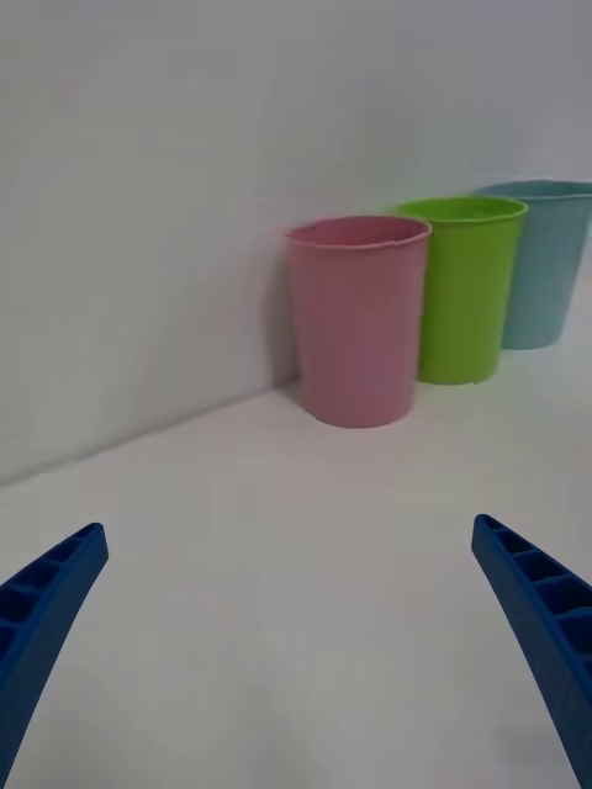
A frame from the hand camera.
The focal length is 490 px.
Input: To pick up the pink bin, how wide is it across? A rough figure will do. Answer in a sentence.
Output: It measures about 14 cm.
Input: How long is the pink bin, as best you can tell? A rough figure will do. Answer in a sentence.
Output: I'd put the pink bin at 27 cm.
